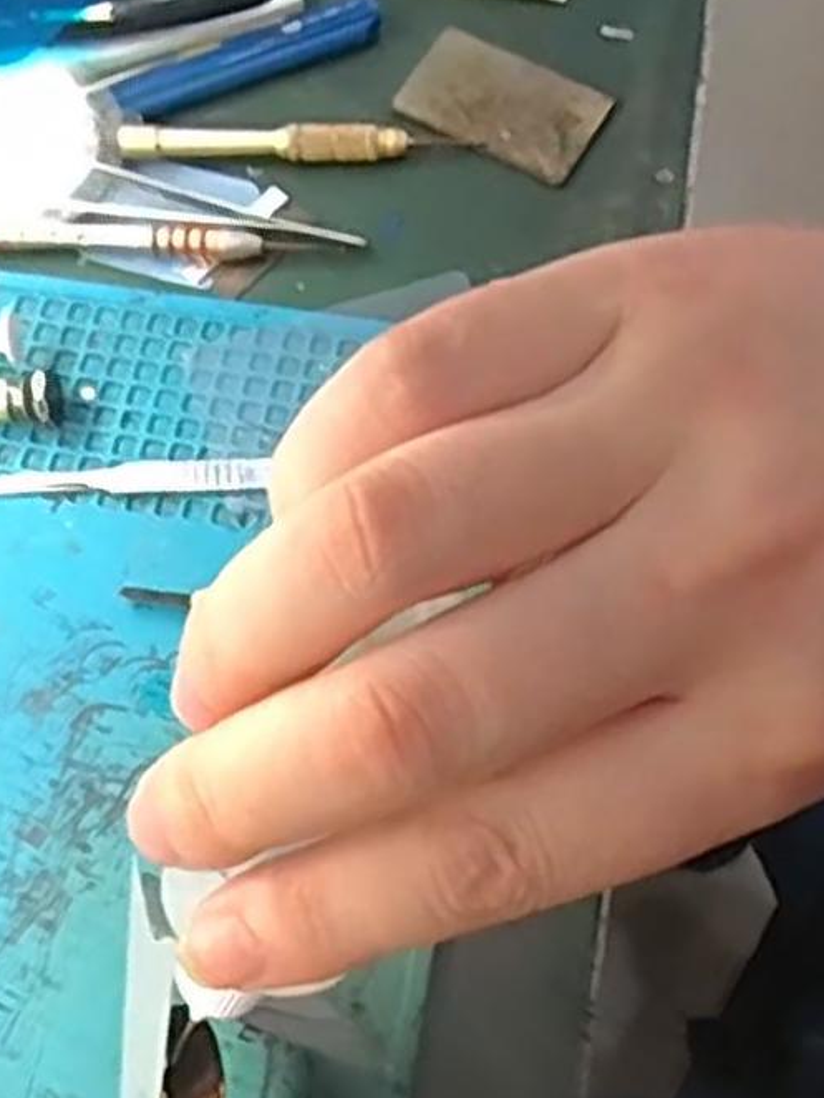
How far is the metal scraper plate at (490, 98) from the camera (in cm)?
38.4
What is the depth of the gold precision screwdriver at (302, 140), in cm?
37.3
